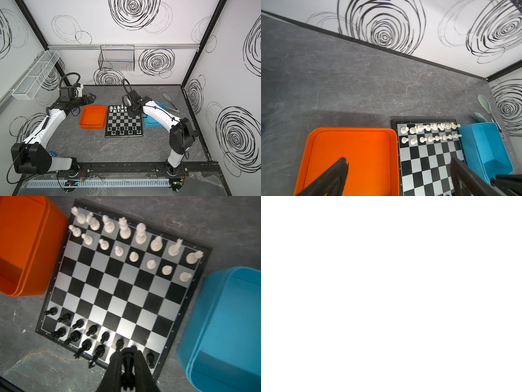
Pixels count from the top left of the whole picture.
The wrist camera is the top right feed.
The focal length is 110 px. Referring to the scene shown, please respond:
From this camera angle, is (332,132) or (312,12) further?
(312,12)

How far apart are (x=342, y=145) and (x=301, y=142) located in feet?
0.27

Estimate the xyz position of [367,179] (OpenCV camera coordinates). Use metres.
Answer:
(-0.056, 0.183, 0.266)

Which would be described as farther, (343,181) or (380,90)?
(380,90)

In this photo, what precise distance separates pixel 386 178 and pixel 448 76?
0.49m

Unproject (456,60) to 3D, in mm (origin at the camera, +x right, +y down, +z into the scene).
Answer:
(351, -186, 565)

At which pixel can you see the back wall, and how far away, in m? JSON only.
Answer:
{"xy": [439, 42], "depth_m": 0.470}

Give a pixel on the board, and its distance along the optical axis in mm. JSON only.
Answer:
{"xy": [428, 163], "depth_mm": 321}

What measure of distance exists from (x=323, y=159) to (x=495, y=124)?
0.64m

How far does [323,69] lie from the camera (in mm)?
327

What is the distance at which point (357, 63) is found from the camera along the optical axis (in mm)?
376

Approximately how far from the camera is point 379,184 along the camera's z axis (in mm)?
270

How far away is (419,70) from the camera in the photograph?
47.2 centimetres

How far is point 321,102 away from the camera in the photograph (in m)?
0.29

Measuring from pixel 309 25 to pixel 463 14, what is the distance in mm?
523

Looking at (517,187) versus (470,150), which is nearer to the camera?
(517,187)

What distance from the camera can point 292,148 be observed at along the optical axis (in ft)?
0.80

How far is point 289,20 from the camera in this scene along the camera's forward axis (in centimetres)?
36.5

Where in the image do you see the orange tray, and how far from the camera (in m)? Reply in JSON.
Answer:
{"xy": [362, 144], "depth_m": 0.289}

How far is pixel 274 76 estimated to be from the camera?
0.919 ft
